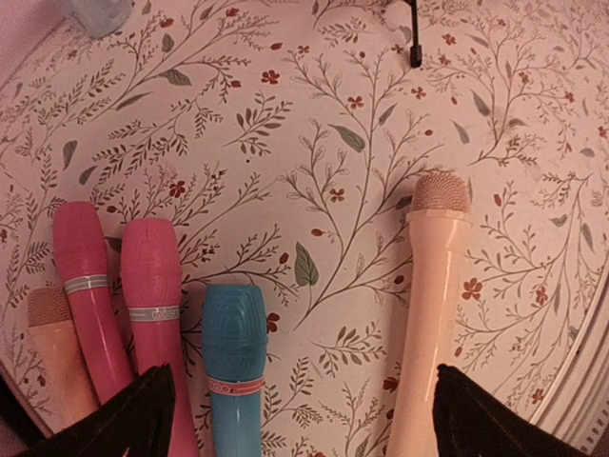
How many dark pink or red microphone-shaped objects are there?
There are two of them.

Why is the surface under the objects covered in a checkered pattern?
It isn't checkered; it has flowers and leafy vines.

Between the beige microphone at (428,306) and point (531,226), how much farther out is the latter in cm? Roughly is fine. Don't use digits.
four centimetres

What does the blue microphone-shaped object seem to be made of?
Probably plastic

